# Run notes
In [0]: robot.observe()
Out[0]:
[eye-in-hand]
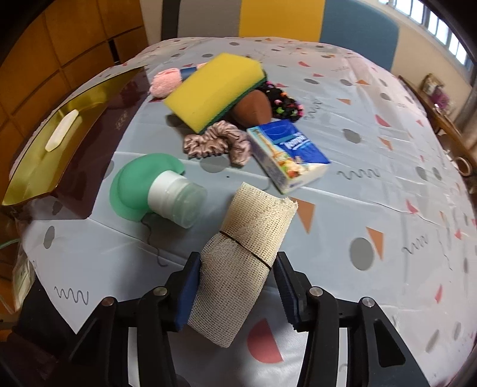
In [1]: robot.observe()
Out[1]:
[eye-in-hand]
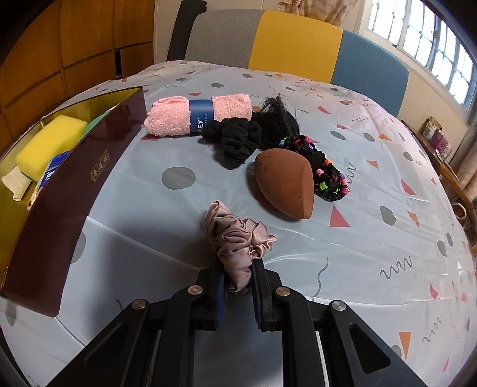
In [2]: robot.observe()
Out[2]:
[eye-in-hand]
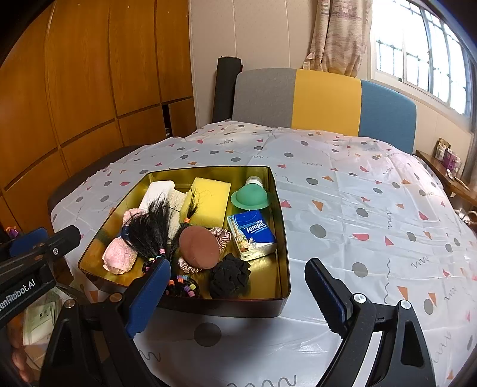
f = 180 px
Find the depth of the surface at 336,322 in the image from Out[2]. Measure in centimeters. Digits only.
6.2
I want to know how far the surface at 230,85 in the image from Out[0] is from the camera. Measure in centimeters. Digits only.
15.0
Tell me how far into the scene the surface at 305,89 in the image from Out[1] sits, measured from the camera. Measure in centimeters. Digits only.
46.5
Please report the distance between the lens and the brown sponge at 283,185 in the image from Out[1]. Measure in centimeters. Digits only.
12.9
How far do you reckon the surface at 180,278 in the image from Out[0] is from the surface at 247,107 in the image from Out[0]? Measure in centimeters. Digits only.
17.2
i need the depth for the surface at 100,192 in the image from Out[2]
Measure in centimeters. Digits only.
43.2
